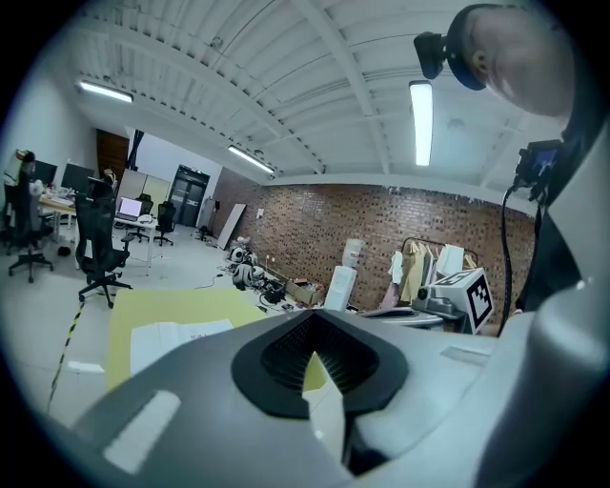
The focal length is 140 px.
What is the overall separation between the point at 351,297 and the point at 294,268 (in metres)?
1.407

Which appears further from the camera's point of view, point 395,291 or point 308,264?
point 308,264

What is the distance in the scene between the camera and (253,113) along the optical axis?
5.427ft

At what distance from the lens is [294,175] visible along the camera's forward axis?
12.214ft

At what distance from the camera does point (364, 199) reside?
256.2 cm

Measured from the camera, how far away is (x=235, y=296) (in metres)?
0.688

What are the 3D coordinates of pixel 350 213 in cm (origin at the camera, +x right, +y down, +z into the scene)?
(76.0, -53.1, 268.1)

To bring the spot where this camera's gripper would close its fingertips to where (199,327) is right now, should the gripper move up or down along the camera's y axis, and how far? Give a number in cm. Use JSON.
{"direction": "down", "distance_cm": 24.1}

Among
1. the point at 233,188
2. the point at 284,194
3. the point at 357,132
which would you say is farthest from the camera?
the point at 233,188

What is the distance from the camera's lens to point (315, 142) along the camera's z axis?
2.399 meters

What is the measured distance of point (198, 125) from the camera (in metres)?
2.102

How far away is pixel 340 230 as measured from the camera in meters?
2.745

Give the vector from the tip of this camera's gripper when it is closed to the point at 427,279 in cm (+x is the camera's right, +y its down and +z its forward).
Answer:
(132.0, 38.1, 124.1)

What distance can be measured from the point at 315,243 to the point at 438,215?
228.6cm

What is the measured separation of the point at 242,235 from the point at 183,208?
4678 millimetres

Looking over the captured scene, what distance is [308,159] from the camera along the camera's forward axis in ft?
9.156

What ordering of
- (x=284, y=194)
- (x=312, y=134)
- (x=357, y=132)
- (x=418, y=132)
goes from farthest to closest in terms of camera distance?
(x=284, y=194)
(x=312, y=134)
(x=357, y=132)
(x=418, y=132)

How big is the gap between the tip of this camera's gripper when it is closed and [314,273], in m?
2.873

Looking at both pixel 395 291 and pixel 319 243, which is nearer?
pixel 395 291

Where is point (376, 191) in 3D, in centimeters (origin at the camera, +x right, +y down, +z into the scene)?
(122.1, -93.2, 244.3)

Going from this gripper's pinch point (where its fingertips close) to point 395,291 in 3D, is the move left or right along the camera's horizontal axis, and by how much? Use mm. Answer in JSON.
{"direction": "right", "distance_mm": 1087}

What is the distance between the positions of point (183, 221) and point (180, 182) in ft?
6.551

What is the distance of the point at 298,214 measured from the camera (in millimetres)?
3389

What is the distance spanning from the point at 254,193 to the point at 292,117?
3.301m

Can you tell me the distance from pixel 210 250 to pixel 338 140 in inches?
175.55

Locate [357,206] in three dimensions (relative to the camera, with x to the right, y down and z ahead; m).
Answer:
(0.895, -0.669, 2.616)

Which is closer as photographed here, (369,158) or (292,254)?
(369,158)
